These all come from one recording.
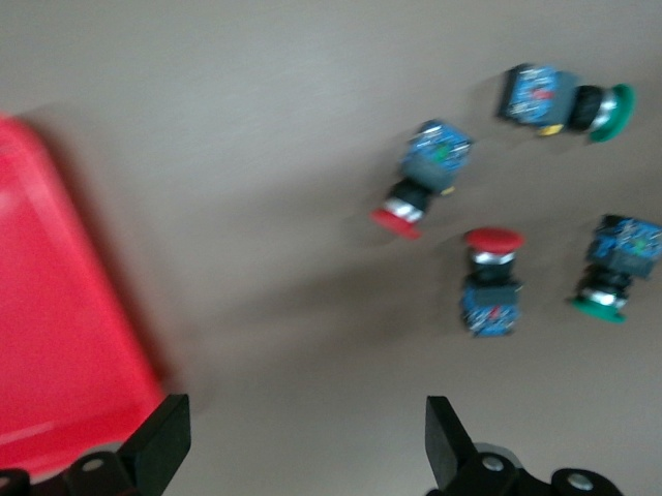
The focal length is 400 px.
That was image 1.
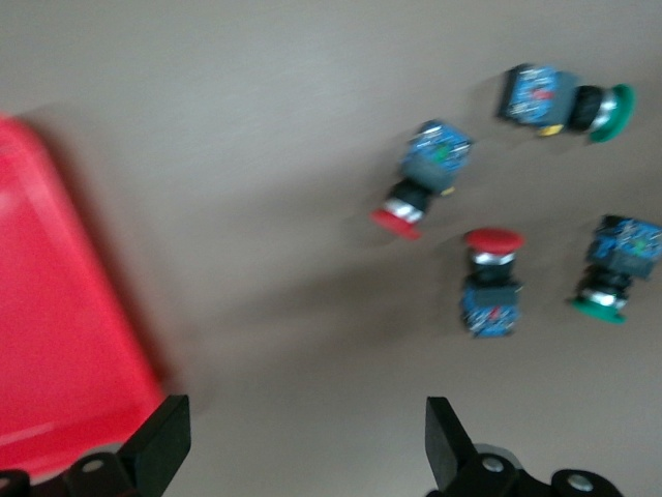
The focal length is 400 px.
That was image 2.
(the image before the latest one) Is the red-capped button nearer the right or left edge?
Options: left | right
right

